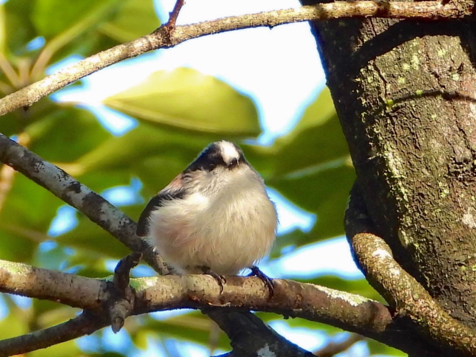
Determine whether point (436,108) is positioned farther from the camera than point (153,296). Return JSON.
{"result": true}
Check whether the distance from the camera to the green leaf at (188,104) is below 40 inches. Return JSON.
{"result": true}
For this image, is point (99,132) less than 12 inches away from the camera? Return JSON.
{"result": false}
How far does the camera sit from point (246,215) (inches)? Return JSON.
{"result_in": 17.4}
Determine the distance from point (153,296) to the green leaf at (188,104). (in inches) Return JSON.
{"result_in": 5.1}
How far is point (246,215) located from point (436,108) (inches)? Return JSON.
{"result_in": 4.3}
